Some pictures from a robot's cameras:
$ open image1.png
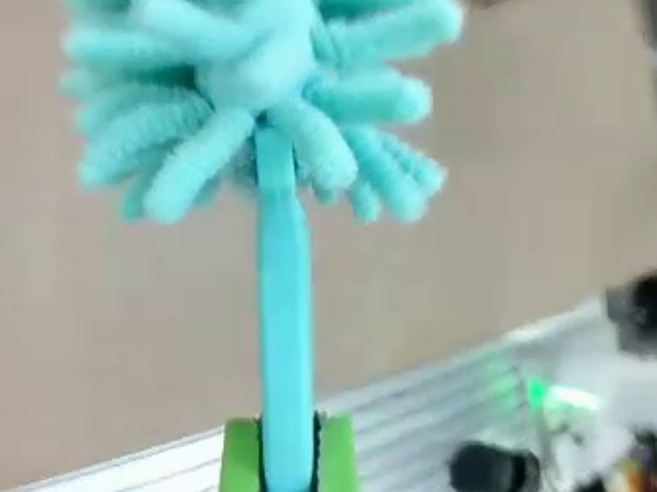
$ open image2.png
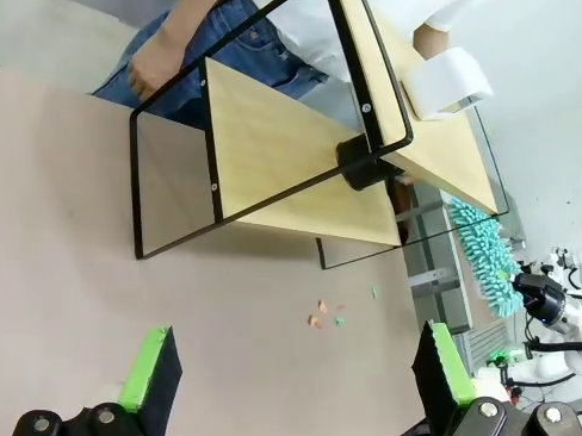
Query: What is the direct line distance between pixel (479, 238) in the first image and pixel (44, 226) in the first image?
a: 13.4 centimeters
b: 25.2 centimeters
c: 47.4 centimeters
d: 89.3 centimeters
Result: c
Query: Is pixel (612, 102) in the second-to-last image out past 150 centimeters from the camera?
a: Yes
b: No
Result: b
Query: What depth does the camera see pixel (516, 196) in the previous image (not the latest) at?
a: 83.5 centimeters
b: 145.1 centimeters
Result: a
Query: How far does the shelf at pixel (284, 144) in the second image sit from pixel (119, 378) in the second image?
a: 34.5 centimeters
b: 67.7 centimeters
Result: a
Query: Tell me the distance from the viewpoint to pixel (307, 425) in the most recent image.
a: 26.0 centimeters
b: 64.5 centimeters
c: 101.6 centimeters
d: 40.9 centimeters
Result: b
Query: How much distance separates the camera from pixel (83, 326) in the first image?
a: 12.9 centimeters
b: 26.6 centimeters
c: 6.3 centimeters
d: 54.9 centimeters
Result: d
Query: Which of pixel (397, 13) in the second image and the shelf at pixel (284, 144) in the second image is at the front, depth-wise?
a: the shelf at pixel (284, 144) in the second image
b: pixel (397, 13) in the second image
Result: a
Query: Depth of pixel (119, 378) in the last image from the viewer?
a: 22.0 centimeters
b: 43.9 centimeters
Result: b
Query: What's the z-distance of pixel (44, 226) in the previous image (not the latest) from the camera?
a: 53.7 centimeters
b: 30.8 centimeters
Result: a
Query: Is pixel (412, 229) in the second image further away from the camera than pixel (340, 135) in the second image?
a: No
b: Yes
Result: b
